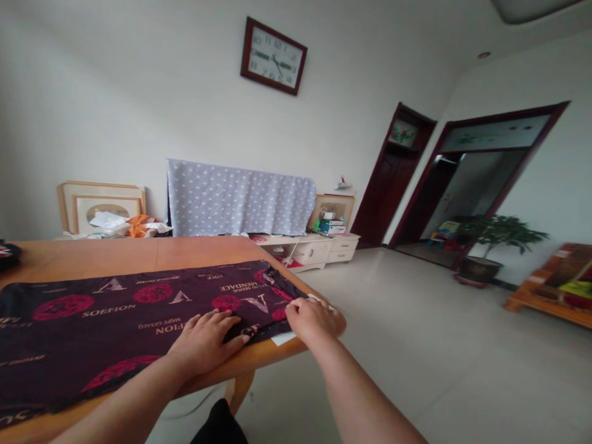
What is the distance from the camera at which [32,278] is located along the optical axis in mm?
421

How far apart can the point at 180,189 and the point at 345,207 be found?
2152 mm

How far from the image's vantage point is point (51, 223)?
1192 millimetres

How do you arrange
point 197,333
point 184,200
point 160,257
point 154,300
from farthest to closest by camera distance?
point 184,200 > point 160,257 > point 154,300 > point 197,333

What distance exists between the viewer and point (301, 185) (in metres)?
1.917

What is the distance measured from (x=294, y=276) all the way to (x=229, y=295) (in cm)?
25.6

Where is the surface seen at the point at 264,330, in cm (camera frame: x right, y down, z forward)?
(-6.9, 30.8, 40.4)

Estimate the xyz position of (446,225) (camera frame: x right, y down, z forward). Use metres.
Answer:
(3.135, 0.122, 4.830)

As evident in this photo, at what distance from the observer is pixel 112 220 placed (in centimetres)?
123.2

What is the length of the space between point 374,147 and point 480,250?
2.089m

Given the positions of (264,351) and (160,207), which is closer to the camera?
(264,351)

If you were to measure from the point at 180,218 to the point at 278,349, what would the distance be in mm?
1339

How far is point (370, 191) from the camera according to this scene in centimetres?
323.4

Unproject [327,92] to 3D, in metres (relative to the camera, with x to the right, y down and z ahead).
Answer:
(0.267, -1.587, 1.968)

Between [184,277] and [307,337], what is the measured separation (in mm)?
414

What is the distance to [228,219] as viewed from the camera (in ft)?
5.258

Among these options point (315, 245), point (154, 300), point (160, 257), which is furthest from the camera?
point (315, 245)

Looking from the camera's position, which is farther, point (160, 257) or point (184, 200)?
point (184, 200)

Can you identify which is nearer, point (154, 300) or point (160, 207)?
point (154, 300)

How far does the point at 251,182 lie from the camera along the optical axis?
1.593 meters

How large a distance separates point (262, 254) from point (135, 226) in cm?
106.0

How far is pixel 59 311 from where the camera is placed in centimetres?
34.1

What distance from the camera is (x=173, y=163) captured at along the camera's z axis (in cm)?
120.3
